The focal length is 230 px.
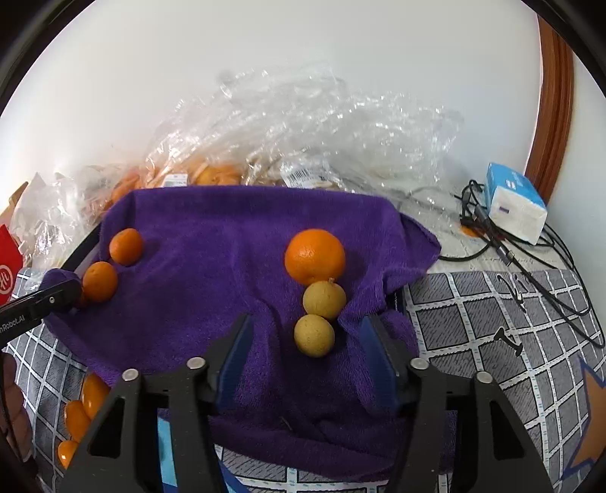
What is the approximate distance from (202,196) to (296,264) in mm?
150

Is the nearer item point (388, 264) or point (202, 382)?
point (202, 382)

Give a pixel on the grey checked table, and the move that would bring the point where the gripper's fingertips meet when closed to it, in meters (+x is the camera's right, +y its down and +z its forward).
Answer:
[492, 315], offset (0.147, 0.009, 0.010)

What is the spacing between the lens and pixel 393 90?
0.866ft

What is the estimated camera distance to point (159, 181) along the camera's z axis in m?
0.272

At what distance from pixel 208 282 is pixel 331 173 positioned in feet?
0.539

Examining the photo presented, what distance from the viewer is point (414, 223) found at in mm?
199

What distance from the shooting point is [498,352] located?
0.382ft

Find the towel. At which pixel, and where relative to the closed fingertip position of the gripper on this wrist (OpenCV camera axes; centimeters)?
(212, 243), offset (-9.1, -5.1, 8.1)

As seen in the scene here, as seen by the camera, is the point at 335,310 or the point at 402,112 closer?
the point at 335,310

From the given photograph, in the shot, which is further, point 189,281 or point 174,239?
point 174,239

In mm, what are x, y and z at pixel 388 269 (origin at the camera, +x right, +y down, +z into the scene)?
(49, 6, 134)

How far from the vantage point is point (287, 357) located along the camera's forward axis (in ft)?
0.430

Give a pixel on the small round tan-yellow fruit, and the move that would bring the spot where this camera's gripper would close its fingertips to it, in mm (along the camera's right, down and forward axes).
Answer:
[314,336], offset (3, 6, -7)

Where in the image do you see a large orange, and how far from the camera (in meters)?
[314,256], 0.151 meters

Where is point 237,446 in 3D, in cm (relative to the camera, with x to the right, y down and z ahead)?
(-3.0, 7.9, 7.1)

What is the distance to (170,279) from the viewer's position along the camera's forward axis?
0.177 m

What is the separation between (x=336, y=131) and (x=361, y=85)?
10.8cm

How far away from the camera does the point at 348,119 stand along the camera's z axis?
241 mm

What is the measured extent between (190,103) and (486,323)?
0.400m

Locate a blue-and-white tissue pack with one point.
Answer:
(517,203)

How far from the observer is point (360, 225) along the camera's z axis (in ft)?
0.668
